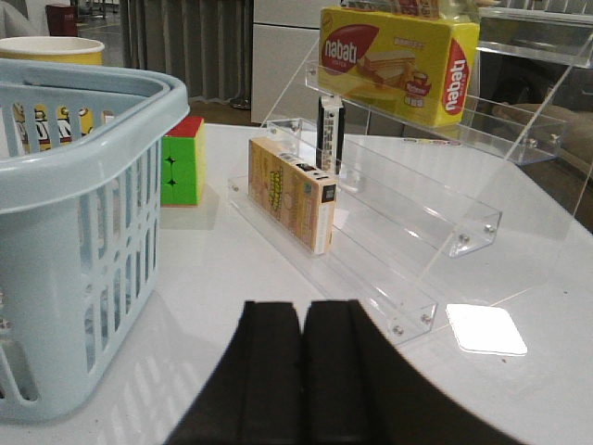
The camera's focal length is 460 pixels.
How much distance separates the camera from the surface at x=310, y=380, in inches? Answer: ~3.4 in.
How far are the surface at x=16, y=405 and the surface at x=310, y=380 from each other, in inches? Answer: ~10.5 in.
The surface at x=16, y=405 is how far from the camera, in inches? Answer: ~10.8 in.
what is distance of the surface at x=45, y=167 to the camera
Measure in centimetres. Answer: ~19.1 cm.
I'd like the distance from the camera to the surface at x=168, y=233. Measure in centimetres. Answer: ~51.0 cm.
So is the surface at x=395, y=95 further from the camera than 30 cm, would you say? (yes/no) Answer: Yes.
